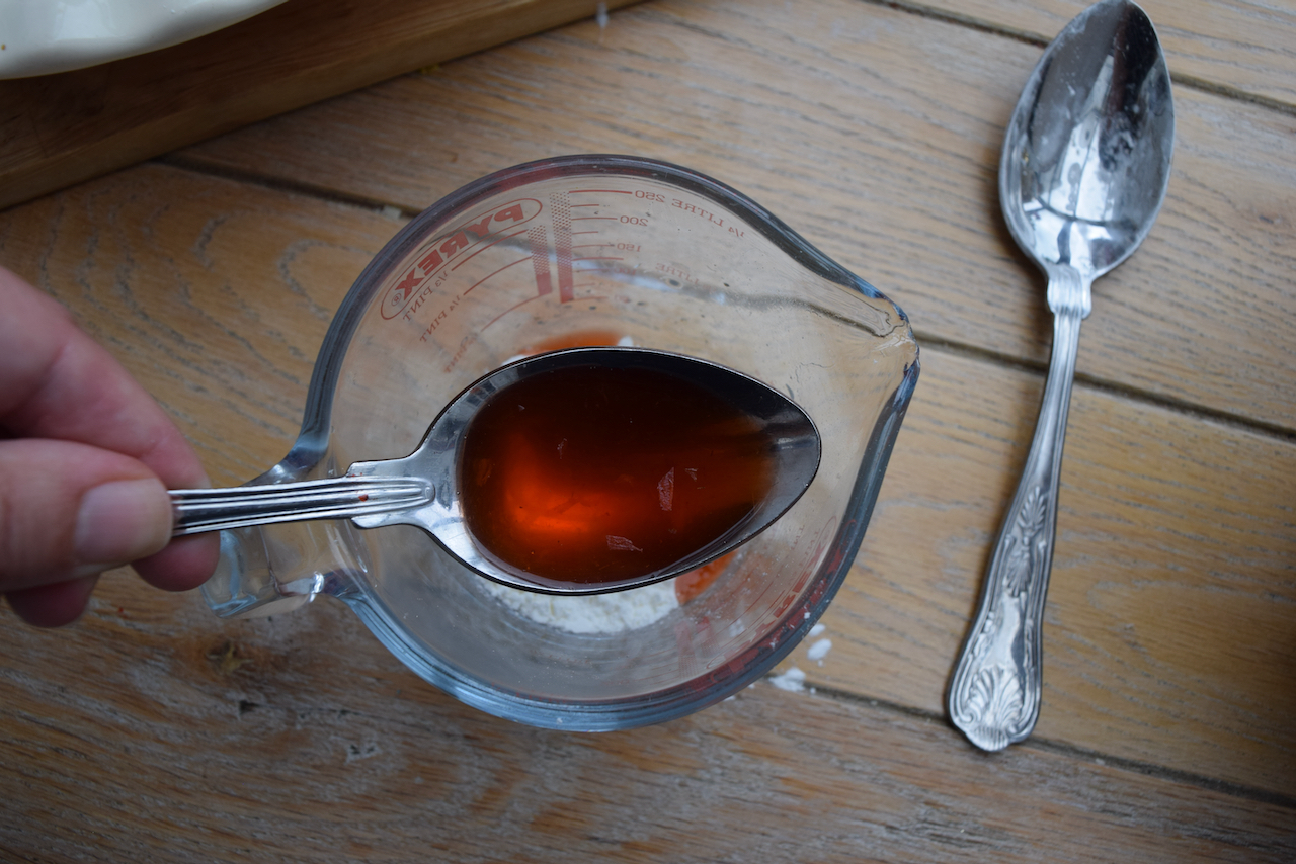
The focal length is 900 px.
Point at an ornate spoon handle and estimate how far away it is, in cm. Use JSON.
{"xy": [1022, 570], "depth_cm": 18.5}
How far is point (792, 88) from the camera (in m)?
0.193
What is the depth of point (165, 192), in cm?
18.7
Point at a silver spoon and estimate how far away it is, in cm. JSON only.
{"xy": [440, 493], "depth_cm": 15.5}
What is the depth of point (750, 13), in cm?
19.4
